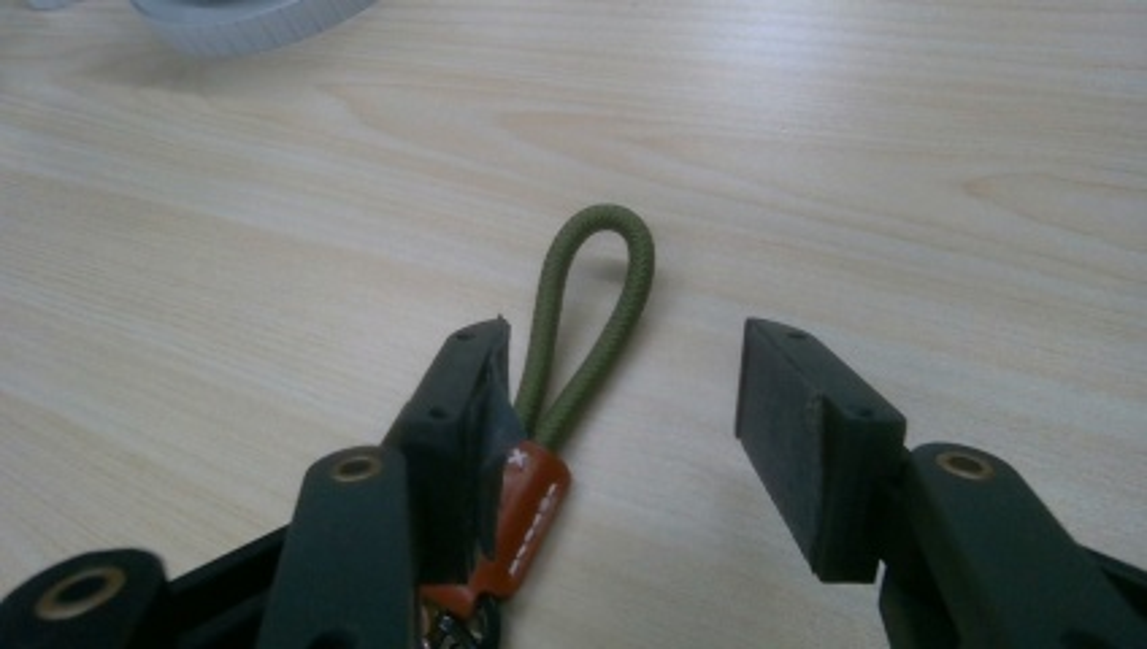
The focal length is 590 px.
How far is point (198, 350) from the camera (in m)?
0.187
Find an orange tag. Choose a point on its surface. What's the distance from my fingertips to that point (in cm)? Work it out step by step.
Where the fingertips would meet: at (618, 358), depth: about 11.2 cm
Orange tag: at (536, 477), depth: about 13.6 cm
Ahead = object depth - fingertip depth = 13.6 - 11.2 = 2.4 cm
Right of the fingertips: about -1.7 cm
Down from the fingertips: about 2.9 cm
Distance = sqrt(ahead^2 + right^2 + down^2) = sqrt(2.4^2 + (-1.7)^2 + 2.9^2) = 4.1 cm
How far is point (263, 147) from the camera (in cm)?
23.0
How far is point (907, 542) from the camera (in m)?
0.066
